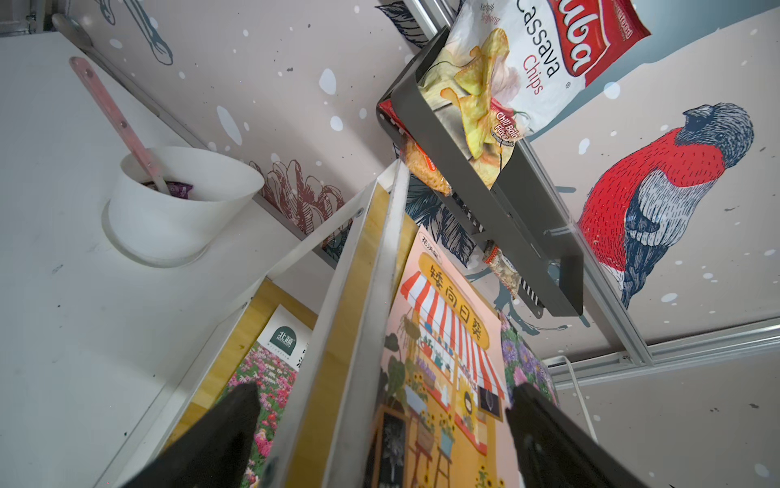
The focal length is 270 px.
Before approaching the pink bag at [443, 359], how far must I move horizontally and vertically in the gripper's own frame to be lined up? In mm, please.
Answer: right by 36; down by 51
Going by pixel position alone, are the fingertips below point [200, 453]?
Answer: no
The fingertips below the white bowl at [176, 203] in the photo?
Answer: yes
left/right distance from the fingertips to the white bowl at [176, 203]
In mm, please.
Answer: left by 204
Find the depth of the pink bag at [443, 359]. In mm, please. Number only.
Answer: 169
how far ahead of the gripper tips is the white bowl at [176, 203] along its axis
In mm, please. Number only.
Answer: 190
